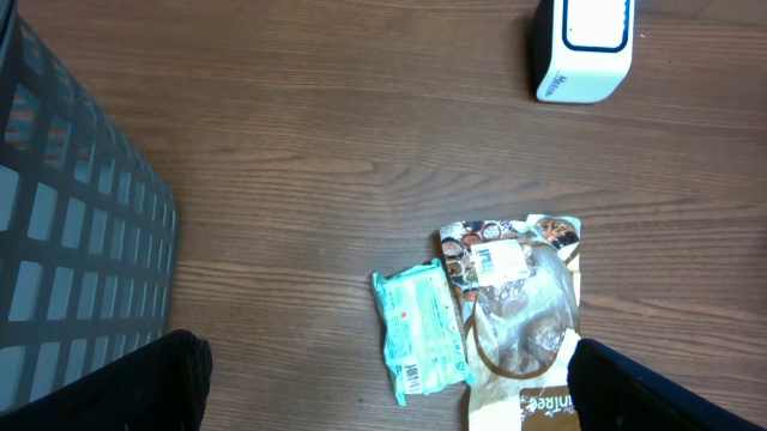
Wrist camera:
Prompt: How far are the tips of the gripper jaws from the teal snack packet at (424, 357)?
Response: About 28.4 centimeters.

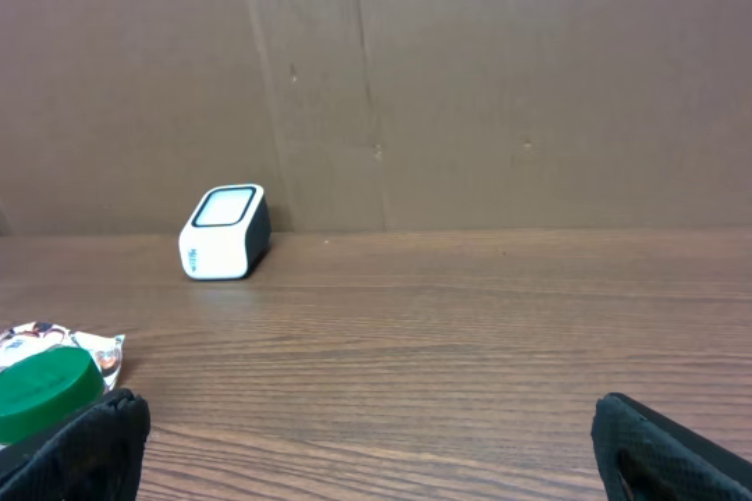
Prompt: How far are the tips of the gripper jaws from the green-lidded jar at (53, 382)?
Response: About 28.6 centimeters.

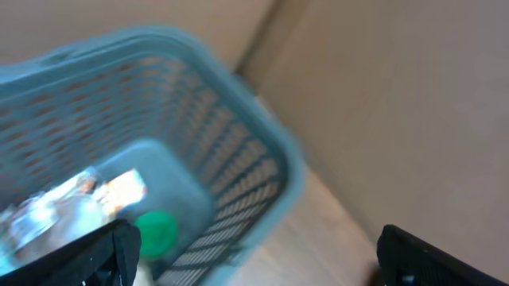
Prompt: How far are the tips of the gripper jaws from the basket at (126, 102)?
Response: About 38.3 centimeters.

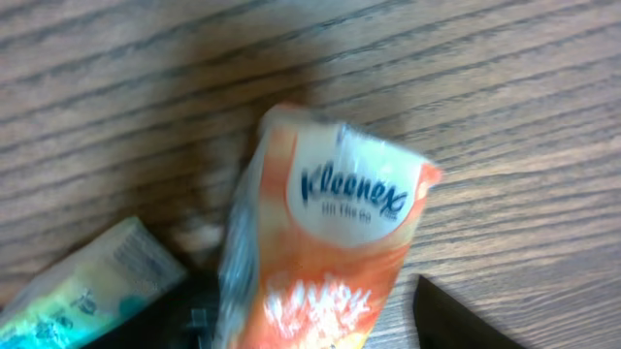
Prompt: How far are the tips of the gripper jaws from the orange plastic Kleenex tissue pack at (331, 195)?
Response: About 3.6 centimeters.

